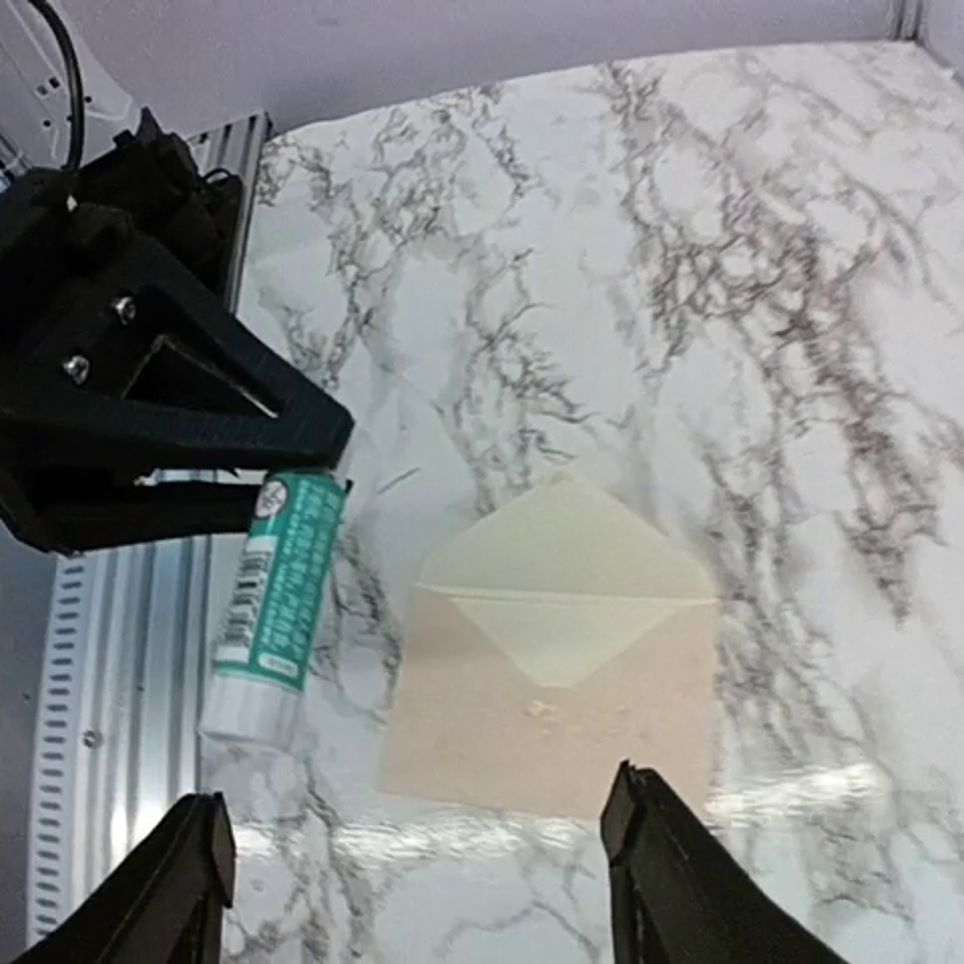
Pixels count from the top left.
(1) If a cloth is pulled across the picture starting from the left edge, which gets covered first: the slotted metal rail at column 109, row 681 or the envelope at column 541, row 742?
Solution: the slotted metal rail
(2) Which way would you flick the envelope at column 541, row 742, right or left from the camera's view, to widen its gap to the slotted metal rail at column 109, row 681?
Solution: right
